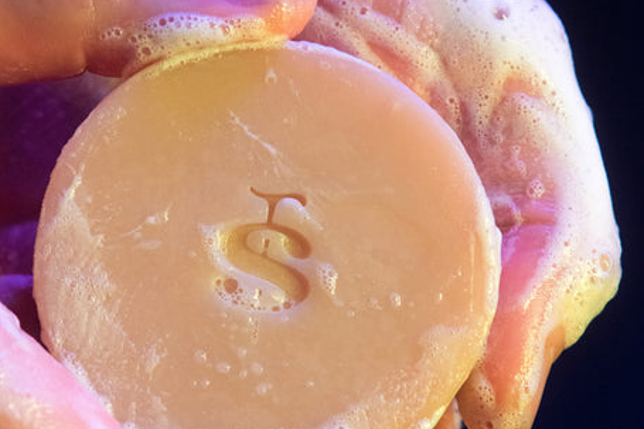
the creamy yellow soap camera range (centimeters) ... 26
